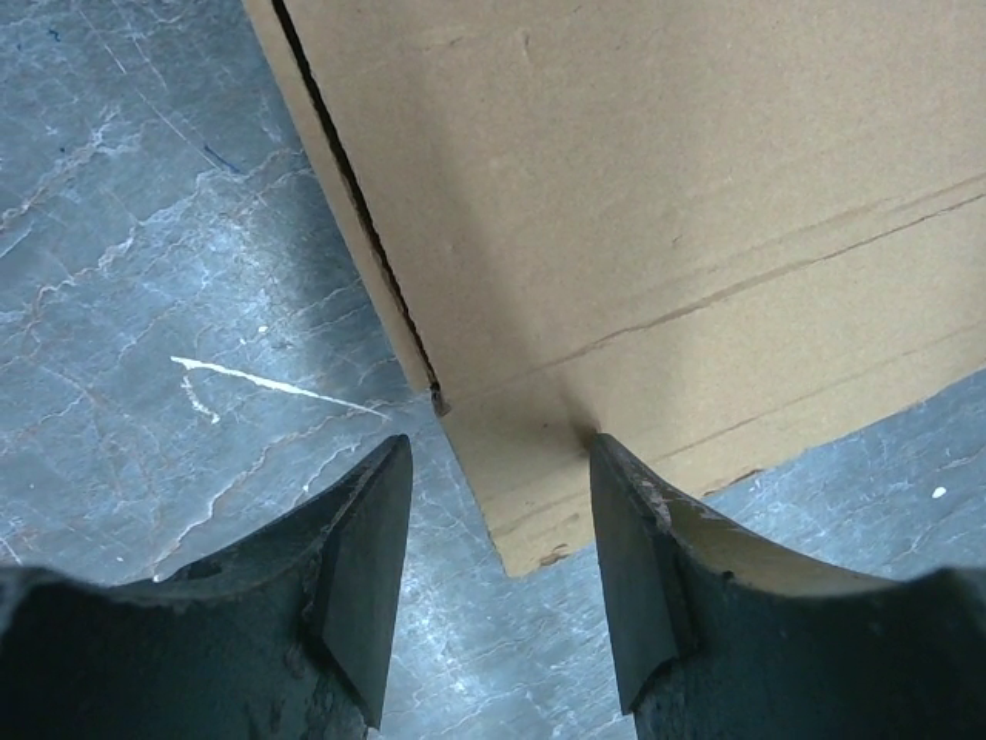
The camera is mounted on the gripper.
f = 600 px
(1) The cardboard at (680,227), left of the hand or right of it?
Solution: right
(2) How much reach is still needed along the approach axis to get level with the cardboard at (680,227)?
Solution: 24 mm
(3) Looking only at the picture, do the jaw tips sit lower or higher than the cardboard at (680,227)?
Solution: lower
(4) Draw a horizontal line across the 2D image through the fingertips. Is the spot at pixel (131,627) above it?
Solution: no
